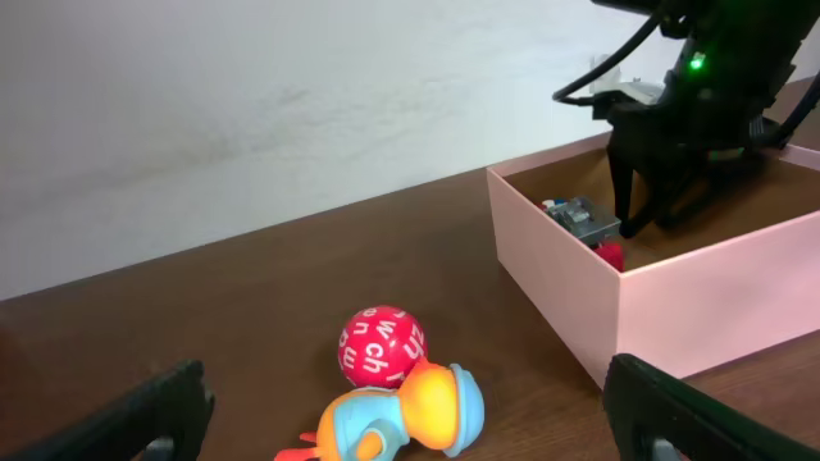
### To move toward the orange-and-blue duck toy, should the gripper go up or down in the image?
down

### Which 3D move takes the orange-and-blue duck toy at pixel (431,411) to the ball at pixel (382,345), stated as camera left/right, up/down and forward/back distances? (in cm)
left: 3.2 cm; up: 2.8 cm; forward: 4.2 cm

